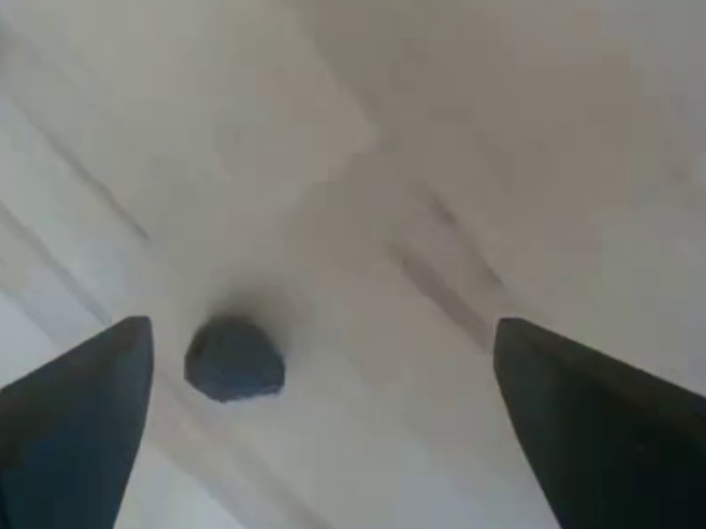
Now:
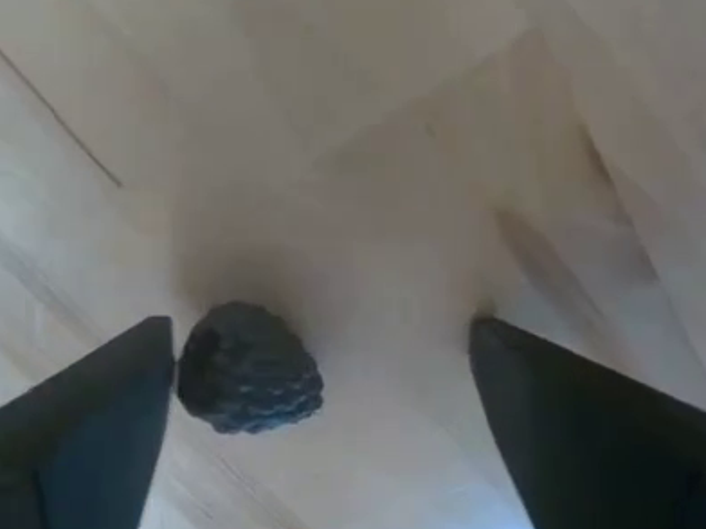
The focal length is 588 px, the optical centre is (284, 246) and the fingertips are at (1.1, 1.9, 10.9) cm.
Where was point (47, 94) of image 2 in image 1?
[110, 193]
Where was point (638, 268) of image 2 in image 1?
[487, 277]
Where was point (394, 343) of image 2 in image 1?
[337, 337]
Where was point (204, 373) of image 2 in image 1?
[200, 360]
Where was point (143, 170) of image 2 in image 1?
[167, 233]
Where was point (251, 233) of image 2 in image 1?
[237, 268]
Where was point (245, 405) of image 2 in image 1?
[228, 383]
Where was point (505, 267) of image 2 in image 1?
[400, 282]
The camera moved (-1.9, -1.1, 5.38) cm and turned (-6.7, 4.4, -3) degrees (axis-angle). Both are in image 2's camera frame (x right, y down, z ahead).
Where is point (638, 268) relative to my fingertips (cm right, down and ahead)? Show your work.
Match in image 1: (487, 277)
Lens distortion: small
Corrected for the turn = (487, 277) rotated by (6.7, -4.4, 3) degrees = (438, 217)
Parallax in x = 438 - 638 = -200 px
Pixels from centre = 438 - 284 = 154 px
Depth = (focal length * move right - pixels from centre * move ahead) / parallax = (588 * (-1.9) - 154 * 5.38) / (-200) = (-1117.2 - 828.52) / (-200) = -1945.72 / (-200) = 9.7 cm
Right of the camera = (x - centre x) * depth / focal length = (638 - 284) * 9.7 / 588 = 5.8 cm
Down from the camera = (y - centre y) * depth / focal length = (268 - 246) * 9.7 / 588 = 0.4 cm
From the fingertips = (right, down, depth) - fingertips = (5.8, 0.4, 9.7) - (1.1, 1.9, 10.9) = (4.7, -1.5, -1.2) cm
Between the fingers? maybe
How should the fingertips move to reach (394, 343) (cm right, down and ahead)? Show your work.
Match in image 1: (337, 337)
Lens distortion: small
Corrected for the turn = (337, 337) rotated by (6.7, -4.4, 3) degrees = (288, 269)
Parallax in x = 288 - 394 = -106 px
Pixels from centre = 288 - 284 = 4 px
Depth = (focal length * move right - pixels from centre * move ahead) / parallax = (588 * (-1.9) - 4 * 5.38) / (-106) = (-1117.2 - 21.52) / (-106) = -1138.72 / (-106) = 10.7 cm
Right of the camera = (x - centre x) * depth / focal length = (394 - 284) * 10.7 / 588 = 2.0 cm
Down from the camera = (y - centre y) * depth / focal length = (343 - 246) * 10.7 / 588 = 1.8 cm
From the fingertips = (right, down, depth) - fingertips = (2.0, 1.8, 10.7) - (1.1, 1.9, 10.9) = (0.9, -0.1, -0.2) cm
Between the fingers? yes
